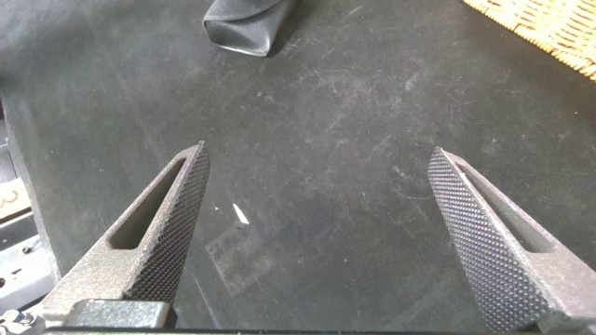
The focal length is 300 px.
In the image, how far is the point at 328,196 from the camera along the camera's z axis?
0.245 m

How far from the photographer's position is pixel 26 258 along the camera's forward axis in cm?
37.7

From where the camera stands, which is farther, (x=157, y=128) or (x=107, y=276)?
(x=157, y=128)

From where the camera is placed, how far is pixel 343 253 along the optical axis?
0.229 meters

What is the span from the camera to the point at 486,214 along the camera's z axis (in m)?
0.084

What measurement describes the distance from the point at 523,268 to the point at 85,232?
36.1 cm

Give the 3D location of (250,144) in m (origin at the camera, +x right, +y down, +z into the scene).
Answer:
(-0.042, -0.024, 0.279)

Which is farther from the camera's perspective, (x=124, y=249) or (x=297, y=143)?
(x=297, y=143)

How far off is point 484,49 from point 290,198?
198 mm

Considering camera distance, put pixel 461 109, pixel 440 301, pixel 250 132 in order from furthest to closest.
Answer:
1. pixel 250 132
2. pixel 461 109
3. pixel 440 301

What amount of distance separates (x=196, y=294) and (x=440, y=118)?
24.5cm

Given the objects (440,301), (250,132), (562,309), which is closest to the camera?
(562,309)

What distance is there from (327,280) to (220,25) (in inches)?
9.86

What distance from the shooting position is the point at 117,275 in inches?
2.98

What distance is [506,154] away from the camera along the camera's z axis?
216 mm

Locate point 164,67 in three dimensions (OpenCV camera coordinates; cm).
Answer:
(-14.9, -11.6, 34.0)

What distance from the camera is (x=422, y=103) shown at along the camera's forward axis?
0.244m

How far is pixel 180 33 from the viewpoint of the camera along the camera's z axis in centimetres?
34.8

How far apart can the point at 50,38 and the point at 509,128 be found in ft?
1.835

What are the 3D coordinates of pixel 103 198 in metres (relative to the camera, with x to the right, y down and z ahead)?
(-0.200, 0.029, 0.311)

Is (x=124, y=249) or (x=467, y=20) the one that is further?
(x=467, y=20)

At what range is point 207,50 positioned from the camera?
12.93 inches

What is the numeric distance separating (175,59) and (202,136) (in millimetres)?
110
